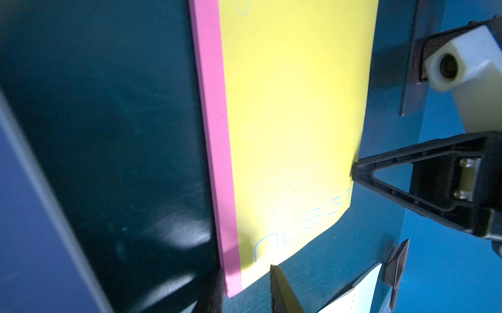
Query: From the tips of the fingers, how far is it to the notebook at (x=293, y=108)?
Result: 8.4cm
